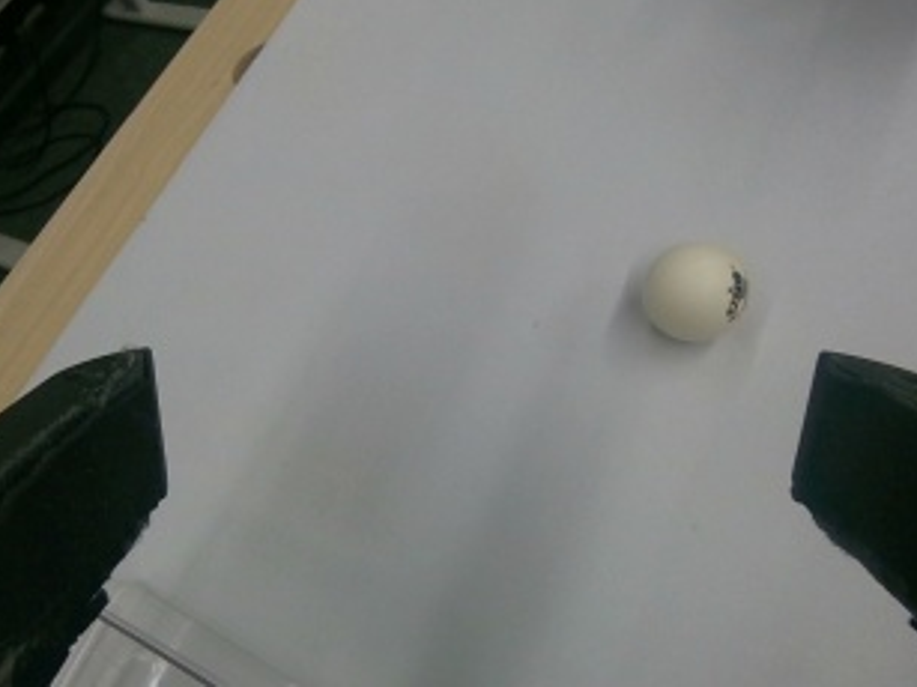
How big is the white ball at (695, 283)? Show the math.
Real span ≈ 3.6 cm
Opposite edges: (695, 246), (695, 339)
Span in the image = 339 − 246 = 93 px
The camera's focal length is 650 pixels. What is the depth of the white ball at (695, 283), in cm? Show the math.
Distance from the camera = focal length × real span / span in the image = 650 × 3.6 / 93 = 25.2 cm
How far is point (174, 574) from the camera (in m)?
0.285
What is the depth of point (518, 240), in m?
0.319
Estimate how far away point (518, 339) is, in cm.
29.5
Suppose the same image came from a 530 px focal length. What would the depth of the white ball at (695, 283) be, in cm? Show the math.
Distance from the camera = focal length × real span / span in the image = 530 × 3.6 / 93 = 20.5 cm
